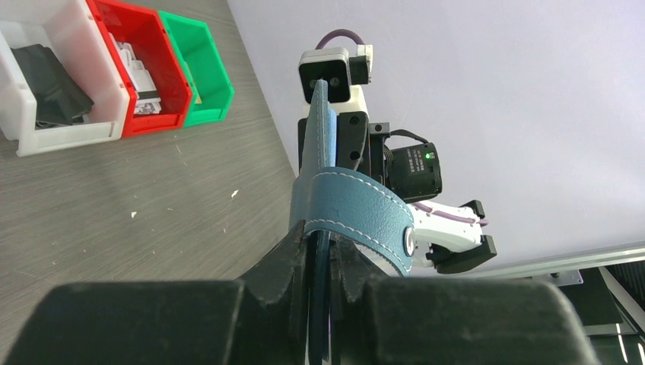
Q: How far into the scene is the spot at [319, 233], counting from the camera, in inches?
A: About 3.9 in.
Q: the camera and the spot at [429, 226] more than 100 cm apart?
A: No.
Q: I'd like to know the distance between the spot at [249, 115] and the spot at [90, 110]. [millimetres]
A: About 415 mm.
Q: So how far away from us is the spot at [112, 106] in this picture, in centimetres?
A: About 42.6 cm.
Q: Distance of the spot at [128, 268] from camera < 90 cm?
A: Yes.
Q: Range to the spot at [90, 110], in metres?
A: About 0.431 m.
